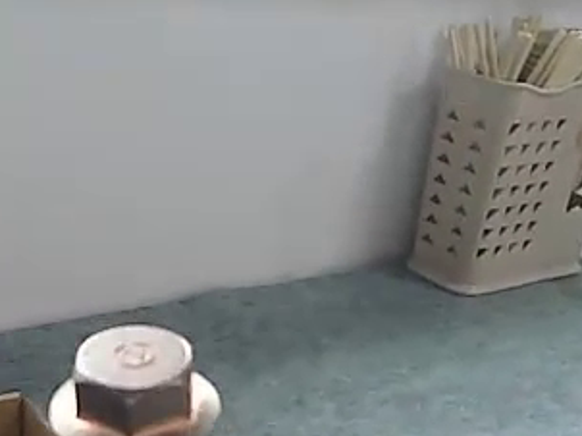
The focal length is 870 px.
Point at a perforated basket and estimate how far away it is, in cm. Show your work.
Pixel: (521, 153)
Edges: (498, 289), (538, 90)
Size in pixels = sqrt((538 - 498)^2 + (289 - 90)^2) = 203 px
Physical size ≈ 15.0 cm
Distance from the camera = focal length * physical size / size in pixels = 870 * 15.0 / 203 = 64.3 cm
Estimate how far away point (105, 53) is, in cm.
49.1
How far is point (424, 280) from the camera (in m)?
0.67
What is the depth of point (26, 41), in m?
0.47
